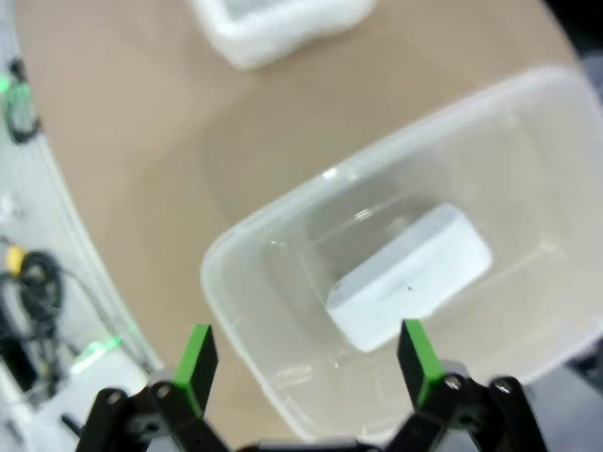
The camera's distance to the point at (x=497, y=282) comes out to 30.2 cm.
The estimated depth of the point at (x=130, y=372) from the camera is 55.8 cm.
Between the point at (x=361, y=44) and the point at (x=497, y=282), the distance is 26.5 cm.
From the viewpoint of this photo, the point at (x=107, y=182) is 36.1 cm away.
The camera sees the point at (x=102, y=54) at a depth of 32.8 cm.
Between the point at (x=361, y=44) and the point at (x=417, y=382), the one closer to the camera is the point at (x=417, y=382).
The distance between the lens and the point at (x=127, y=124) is 34.1 cm.
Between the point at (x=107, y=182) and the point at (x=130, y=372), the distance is 39.1 cm.
